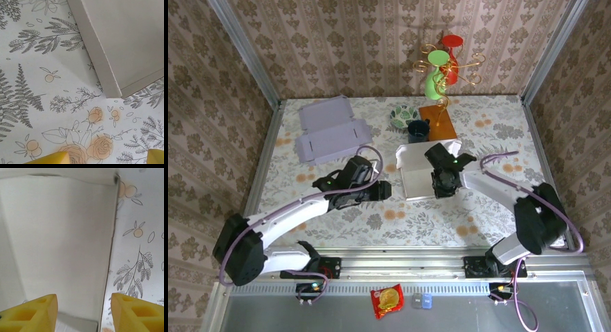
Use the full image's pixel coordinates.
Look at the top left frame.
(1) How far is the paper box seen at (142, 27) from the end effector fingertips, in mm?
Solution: It's 209 mm.
